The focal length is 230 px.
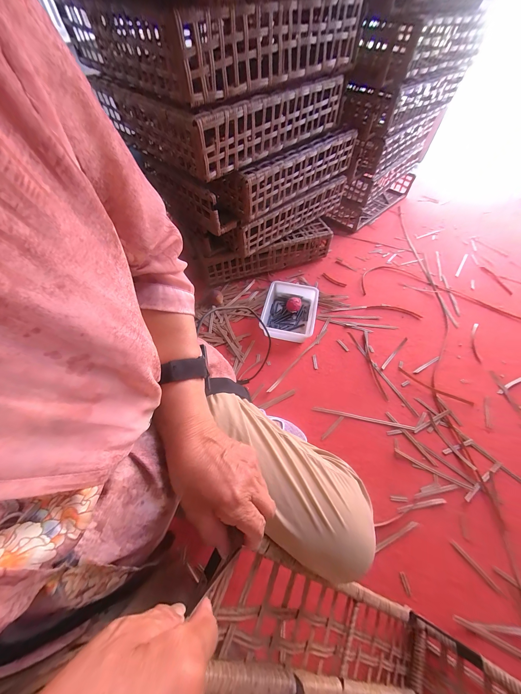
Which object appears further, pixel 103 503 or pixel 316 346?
pixel 316 346

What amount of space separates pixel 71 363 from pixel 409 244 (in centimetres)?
158.7

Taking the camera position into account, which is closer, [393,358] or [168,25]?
[168,25]

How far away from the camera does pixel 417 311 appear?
1.03m

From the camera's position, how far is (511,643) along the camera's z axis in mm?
502

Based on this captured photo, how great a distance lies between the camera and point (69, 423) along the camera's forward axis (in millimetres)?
146

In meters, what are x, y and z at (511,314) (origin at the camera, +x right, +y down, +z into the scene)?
(1.107, -0.144, 1.034)

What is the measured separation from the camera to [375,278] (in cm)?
114.8

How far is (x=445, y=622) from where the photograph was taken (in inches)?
20.39

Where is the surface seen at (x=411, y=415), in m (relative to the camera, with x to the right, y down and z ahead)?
(0.504, 0.228, 0.782)

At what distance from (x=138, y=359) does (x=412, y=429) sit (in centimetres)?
86.2

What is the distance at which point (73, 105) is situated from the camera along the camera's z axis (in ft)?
0.47

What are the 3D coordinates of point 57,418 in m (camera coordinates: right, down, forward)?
(-0.121, 0.043, 0.139)

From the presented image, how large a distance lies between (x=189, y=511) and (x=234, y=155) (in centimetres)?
82.1

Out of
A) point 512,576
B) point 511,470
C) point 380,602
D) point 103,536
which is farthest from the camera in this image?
point 511,470

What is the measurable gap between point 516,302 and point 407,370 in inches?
28.66

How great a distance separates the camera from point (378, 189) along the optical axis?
1305 mm

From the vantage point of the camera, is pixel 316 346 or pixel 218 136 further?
pixel 316 346

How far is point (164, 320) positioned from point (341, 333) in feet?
2.72

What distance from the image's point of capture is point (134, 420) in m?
0.19

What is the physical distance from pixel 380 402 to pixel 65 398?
86.6 cm

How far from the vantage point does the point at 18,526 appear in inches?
5.28

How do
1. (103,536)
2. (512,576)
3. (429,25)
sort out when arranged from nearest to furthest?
(103,536) → (512,576) → (429,25)
